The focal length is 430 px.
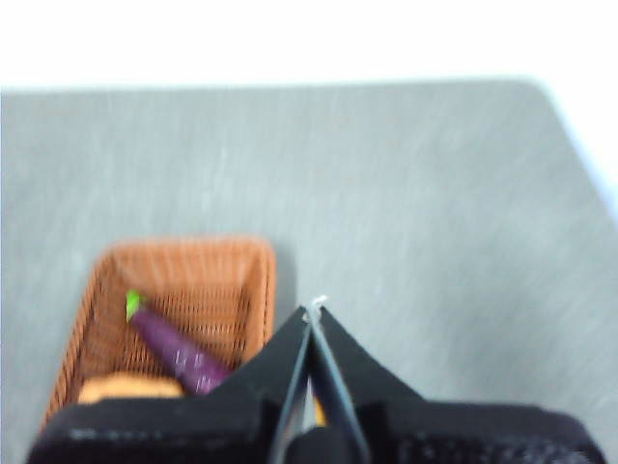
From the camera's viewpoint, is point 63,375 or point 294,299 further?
point 294,299

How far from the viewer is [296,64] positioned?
72.8cm

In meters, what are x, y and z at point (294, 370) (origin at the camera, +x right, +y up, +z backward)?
(-0.004, -0.029, -0.089)

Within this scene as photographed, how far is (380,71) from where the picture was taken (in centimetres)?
74.0

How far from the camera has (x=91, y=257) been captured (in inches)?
21.37

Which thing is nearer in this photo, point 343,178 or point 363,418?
point 363,418

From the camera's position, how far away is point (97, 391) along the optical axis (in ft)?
1.258

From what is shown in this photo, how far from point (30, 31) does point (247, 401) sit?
810 mm

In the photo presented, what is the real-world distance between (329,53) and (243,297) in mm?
434

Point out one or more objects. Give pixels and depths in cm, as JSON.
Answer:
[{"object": "tuber", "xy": [128, 390], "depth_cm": 38.4}, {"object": "basket", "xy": [253, 281], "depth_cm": 49.0}, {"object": "eggplant", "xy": [179, 352], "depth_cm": 42.1}]

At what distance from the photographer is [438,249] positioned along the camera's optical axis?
0.549 m

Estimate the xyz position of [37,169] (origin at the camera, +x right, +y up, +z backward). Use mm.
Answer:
(-403, 88, -630)

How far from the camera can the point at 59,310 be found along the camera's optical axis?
0.501 metres

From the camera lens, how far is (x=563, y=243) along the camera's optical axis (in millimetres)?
552

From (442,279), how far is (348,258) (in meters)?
0.116

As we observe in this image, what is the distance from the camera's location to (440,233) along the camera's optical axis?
56.4 cm

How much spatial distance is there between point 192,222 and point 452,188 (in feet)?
1.179

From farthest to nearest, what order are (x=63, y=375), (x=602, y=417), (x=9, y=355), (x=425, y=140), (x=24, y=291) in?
(x=425, y=140) → (x=24, y=291) → (x=9, y=355) → (x=602, y=417) → (x=63, y=375)
